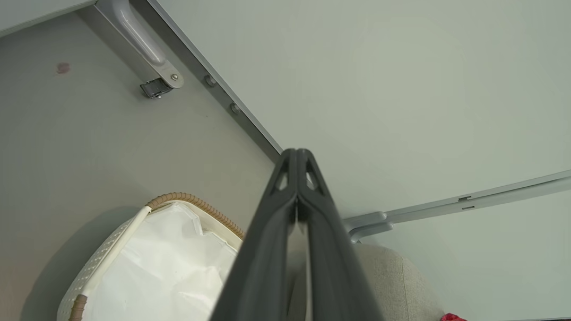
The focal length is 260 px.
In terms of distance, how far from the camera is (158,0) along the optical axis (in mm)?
544

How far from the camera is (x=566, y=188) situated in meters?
0.66

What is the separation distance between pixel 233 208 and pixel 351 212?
0.45 metres

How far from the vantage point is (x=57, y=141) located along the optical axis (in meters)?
0.41

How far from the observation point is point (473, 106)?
55.8cm

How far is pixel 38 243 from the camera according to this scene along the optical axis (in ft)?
1.17

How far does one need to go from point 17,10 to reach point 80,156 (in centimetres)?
22.1

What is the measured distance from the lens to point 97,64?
488 millimetres

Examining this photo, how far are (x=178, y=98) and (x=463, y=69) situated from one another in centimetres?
63.4

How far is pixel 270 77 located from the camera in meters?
0.62

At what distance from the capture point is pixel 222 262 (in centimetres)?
50.1

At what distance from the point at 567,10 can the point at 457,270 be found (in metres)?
0.96

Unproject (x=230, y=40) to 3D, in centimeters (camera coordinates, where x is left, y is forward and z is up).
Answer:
(12.4, 57.4, 27.4)

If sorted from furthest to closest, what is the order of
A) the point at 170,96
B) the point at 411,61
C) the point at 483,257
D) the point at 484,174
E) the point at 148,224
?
the point at 483,257, the point at 484,174, the point at 170,96, the point at 411,61, the point at 148,224

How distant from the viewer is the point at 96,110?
467mm

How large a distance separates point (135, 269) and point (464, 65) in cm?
69.4

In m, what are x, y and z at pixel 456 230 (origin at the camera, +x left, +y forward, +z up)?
(-0.576, 0.863, -0.233)

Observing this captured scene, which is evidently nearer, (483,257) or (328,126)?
(328,126)

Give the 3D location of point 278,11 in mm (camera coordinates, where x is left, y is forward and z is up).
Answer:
(13, 509, 304)

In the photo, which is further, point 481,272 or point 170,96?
point 481,272

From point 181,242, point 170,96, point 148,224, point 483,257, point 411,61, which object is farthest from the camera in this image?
point 483,257

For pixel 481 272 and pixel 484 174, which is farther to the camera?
pixel 481 272

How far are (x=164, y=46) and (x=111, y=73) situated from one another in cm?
17.3
